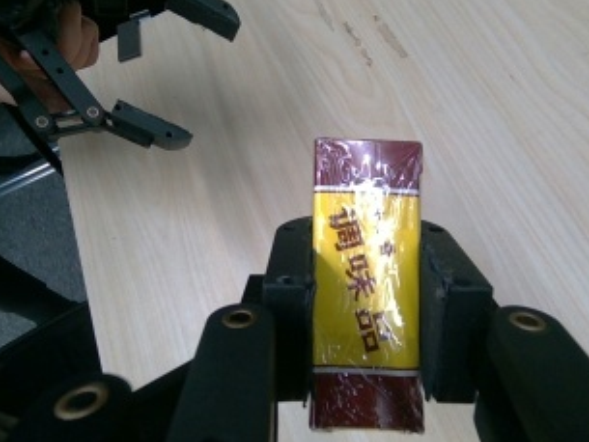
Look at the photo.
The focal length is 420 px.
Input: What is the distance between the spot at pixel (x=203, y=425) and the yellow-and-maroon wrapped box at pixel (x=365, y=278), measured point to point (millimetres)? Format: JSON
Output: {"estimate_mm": 48}
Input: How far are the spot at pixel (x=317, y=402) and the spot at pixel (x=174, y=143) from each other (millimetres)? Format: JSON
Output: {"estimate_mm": 167}
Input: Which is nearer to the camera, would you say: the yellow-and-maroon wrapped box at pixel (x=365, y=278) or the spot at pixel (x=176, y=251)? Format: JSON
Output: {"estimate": "yellow-and-maroon wrapped box at pixel (x=365, y=278)"}
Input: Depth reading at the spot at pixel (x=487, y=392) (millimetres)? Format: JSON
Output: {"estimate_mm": 66}
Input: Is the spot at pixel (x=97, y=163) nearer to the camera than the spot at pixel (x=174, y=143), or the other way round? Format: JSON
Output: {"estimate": "spot at pixel (x=174, y=143)"}
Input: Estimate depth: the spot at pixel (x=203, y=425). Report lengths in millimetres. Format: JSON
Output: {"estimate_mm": 50}
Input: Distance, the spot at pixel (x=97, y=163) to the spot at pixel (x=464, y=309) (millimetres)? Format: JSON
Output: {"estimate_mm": 346}
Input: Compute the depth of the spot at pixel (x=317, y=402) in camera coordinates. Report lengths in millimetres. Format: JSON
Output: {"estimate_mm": 84}
